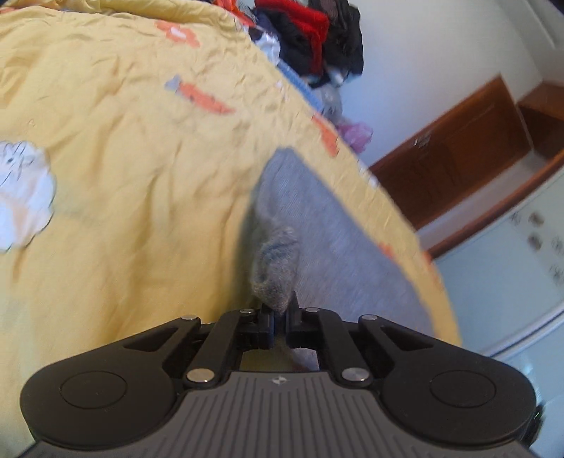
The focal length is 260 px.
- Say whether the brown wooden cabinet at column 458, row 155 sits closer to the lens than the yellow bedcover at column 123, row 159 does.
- no
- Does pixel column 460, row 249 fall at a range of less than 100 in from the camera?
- yes
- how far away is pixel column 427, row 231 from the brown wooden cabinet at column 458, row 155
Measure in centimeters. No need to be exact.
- 88 cm
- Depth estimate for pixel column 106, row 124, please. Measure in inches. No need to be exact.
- 6 in
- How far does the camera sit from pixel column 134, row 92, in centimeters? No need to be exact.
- 18 cm
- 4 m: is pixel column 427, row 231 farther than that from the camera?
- no
